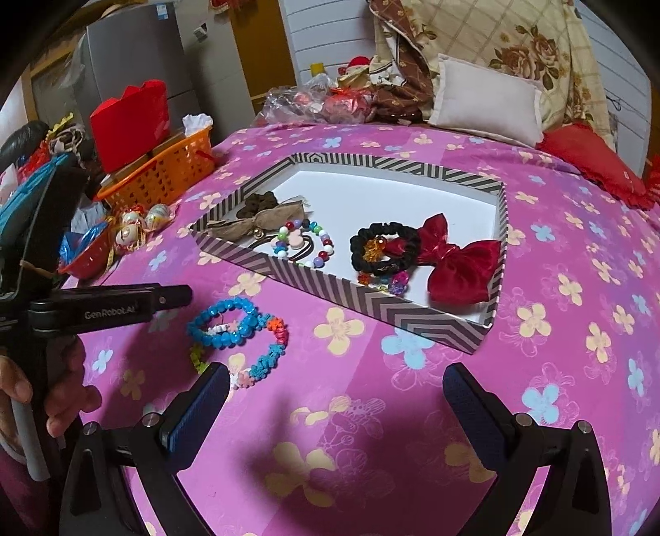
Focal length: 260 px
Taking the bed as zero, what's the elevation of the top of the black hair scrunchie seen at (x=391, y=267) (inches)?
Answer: 1.1 inches.
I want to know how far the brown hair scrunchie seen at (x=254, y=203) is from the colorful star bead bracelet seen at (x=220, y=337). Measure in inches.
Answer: 7.3 inches.
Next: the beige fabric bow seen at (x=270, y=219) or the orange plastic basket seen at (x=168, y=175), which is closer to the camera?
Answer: The beige fabric bow.
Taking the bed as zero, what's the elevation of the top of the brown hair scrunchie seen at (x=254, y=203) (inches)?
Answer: 1.1 inches.
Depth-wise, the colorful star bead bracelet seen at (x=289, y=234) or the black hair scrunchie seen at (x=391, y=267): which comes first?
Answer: The black hair scrunchie.
